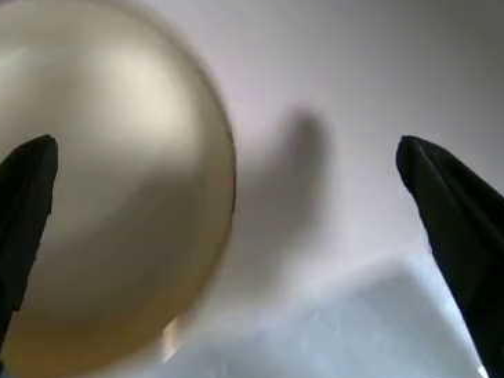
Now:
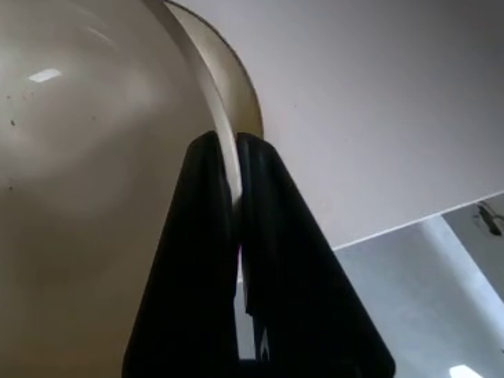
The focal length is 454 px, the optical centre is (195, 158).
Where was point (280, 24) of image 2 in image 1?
[260, 26]
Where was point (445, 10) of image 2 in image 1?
[439, 10]
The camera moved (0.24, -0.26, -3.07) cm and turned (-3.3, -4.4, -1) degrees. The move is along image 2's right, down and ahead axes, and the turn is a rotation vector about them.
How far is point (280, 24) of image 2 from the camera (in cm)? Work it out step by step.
Match in image 1: (260, 26)
Lens distortion: small
Without the rotation = (260, 26) rotated by (3.3, 4.4, 1) degrees = (300, -4)
Parallax in y = -4 - 24 = -28 px
Pixels from centre = -4 - 158 = -162 px
Depth = (focal length × move down - pixels from centre × move ahead) / parallax = (454 × (-0.26) - (-162) × (-3.07)) / (-28) = (-118.04 - 497.34) / (-28) = -615.38 / (-28) = 22.0 cm
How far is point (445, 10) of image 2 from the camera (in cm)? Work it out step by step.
Match in image 1: (439, 10)
Lens distortion: small
Without the rotation = (439, 10) rotated by (3.3, 4.4, 1) degrees = (495, -22)
Parallax in x = 495 - 445 = 50 px
Pixels from centre = 495 - 195 = 300 px
Depth = (focal length × move right - pixels from centre × move ahead) / parallax = (454 × 0.24 - 300 × (-3.07)) / 50 = (108.96 - (-921)) / 50 = 1029.96 / 50 = 20.6 cm
